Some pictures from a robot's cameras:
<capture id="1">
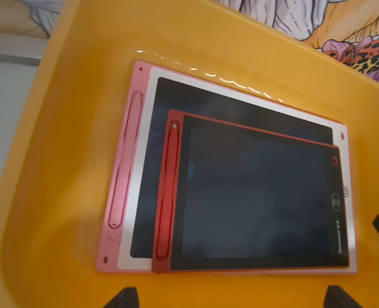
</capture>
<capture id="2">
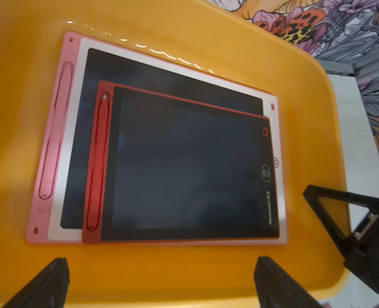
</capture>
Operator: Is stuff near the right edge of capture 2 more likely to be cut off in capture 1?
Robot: Yes
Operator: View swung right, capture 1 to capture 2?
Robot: Yes
